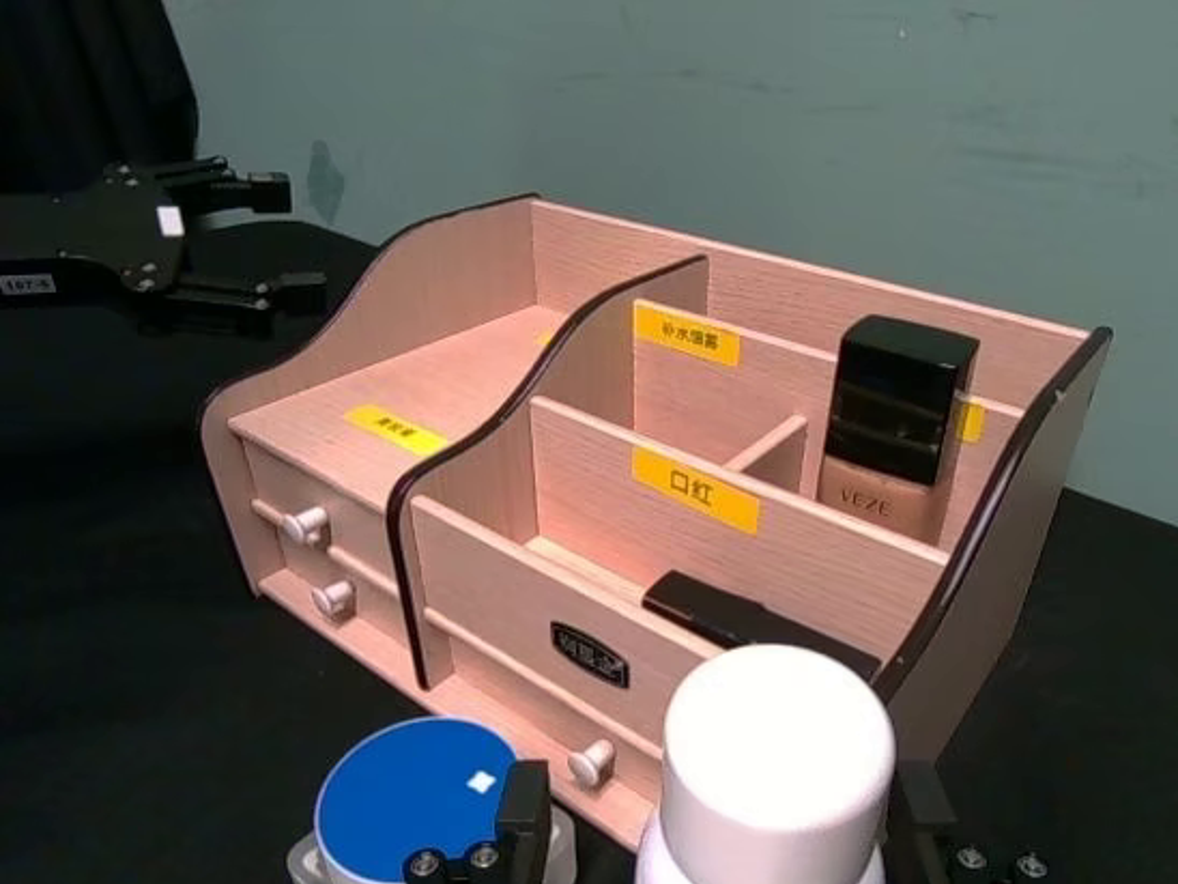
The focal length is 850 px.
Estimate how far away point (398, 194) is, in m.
0.75
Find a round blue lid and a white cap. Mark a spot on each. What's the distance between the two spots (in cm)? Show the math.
Round blue lid: at (418, 786), depth ≈ 22.4 cm
White cap: at (777, 736), depth ≈ 12.6 cm
Offset in the image plane ≈ 9.3 cm
Depth offset = 22.4 - 12.6 = 9.8 cm
Total distance = √(offset in the image plane² + depth offset²) = √(9.3² + 9.8²) = 13.5 cm
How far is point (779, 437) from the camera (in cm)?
29.8
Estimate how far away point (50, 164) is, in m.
0.84
